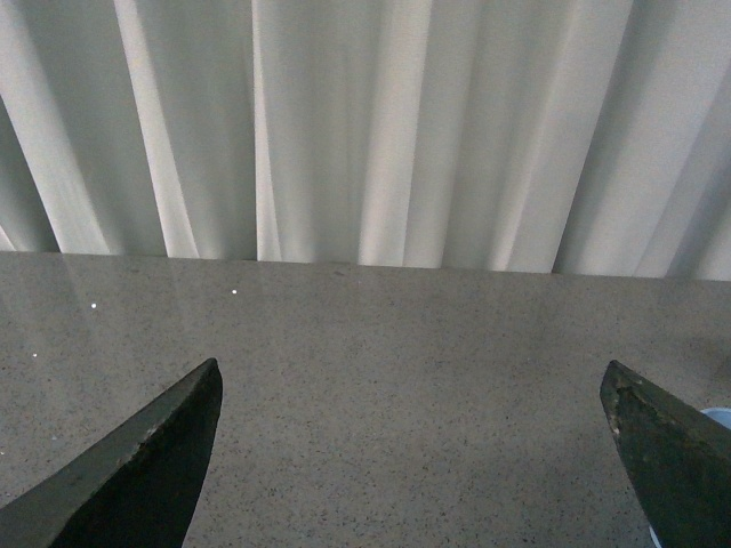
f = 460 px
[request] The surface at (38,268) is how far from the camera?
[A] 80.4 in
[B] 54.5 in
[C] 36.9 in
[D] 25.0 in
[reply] D
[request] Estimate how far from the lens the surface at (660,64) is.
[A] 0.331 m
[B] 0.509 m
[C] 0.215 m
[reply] B
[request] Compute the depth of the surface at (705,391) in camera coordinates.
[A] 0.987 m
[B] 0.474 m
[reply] B
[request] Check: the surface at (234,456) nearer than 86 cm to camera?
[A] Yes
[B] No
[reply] A
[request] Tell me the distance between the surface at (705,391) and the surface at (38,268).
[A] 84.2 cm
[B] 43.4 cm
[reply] A
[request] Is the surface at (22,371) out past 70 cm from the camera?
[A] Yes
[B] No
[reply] B
